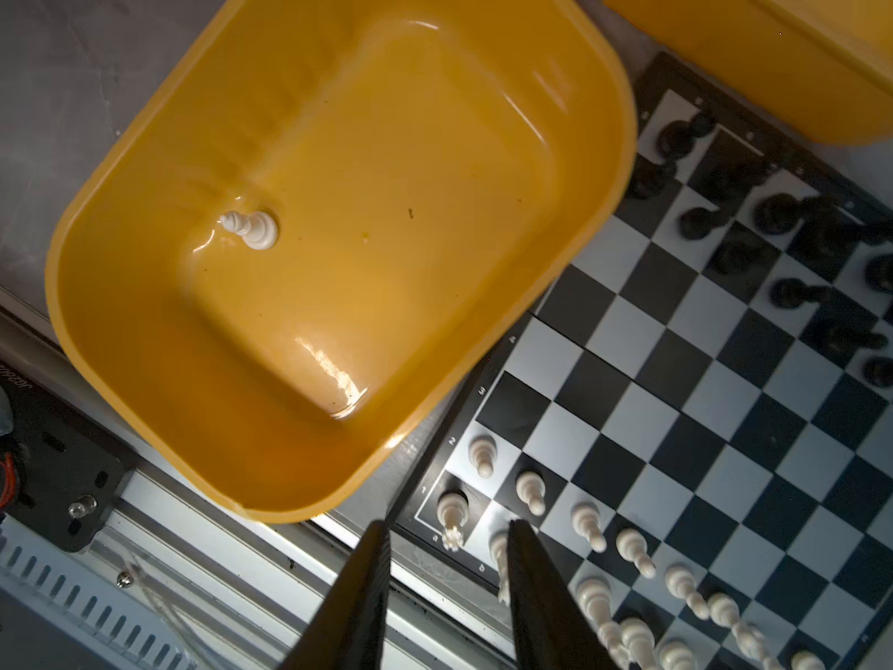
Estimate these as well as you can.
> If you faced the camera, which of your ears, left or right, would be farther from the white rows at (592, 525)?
Right
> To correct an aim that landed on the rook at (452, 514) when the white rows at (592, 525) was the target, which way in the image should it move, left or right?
Right
